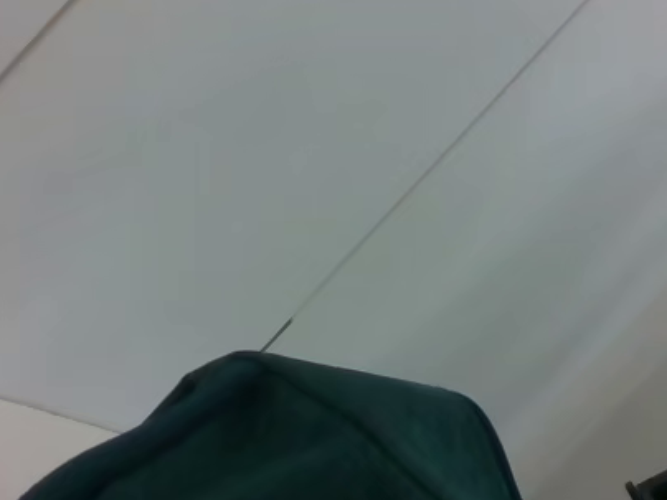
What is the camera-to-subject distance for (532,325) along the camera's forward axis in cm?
121.4

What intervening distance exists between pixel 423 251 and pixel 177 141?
0.353 m

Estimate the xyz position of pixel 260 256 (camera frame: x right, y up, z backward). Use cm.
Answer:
(-5.4, -0.5, -73.5)

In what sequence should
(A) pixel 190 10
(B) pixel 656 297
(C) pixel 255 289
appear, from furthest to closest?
(B) pixel 656 297, (C) pixel 255 289, (A) pixel 190 10

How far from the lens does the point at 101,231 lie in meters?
0.609

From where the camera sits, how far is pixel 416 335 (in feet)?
3.303

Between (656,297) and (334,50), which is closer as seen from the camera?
(334,50)

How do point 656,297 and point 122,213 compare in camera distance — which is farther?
point 656,297

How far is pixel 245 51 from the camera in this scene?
592 mm

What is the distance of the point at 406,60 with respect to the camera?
0.702 metres

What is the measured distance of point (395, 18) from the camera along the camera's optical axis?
66.6 centimetres

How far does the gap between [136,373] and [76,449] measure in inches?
2.88

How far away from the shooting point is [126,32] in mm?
527

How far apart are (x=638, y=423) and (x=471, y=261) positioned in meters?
0.951

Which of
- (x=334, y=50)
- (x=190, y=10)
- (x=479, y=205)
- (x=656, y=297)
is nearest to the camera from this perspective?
(x=190, y=10)

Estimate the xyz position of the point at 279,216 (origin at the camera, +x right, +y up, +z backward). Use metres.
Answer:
(-0.038, 0.024, -0.721)

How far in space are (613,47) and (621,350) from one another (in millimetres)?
770

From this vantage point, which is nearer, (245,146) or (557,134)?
(245,146)

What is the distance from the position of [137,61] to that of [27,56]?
0.065 m

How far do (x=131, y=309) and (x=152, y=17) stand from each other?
22.0cm

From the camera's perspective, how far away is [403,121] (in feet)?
2.447

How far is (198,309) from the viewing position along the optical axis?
0.726m

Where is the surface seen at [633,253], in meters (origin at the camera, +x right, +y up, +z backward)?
(0.380, -0.004, -1.284)
